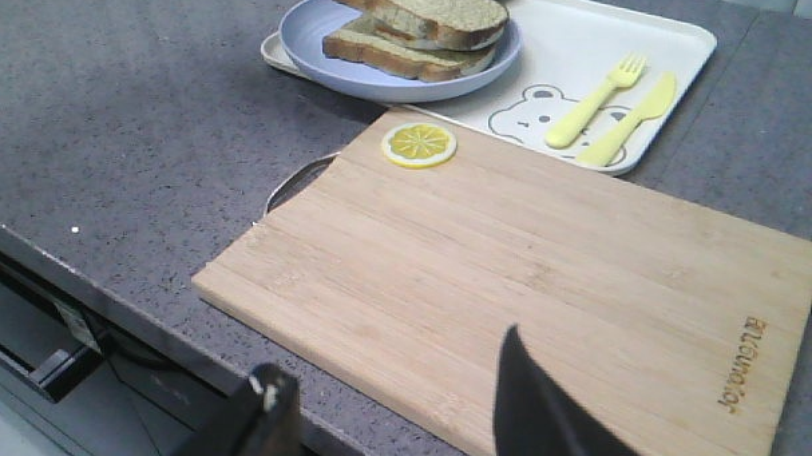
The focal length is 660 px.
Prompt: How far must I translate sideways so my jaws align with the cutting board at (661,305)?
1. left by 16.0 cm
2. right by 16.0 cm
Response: 2

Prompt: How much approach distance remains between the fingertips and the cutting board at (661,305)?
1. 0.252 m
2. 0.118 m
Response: 1

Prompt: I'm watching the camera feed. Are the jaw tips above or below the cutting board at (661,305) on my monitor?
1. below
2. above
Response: 1

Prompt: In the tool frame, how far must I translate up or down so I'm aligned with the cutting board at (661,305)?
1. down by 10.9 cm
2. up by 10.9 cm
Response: 1

